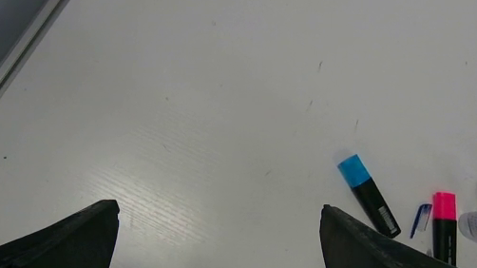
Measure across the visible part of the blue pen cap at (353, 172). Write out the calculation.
True size ≈ 3.3 cm
Endpoints: (346, 159), (361, 184)
Size in pixels = √((361 - 346)² + (184 - 159)²) = 29 px
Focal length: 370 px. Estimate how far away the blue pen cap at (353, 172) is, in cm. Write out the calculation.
Distance from the camera = focal length × true size / size in pixels = 370 × 3.3 / 29 = 42.1 cm
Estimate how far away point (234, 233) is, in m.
0.401
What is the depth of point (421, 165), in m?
0.466
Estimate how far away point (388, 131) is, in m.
0.468
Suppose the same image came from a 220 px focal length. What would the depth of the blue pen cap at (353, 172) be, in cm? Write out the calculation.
Distance from the camera = focal length × true size / size in pixels = 220 × 3.3 / 29 = 25.0 cm
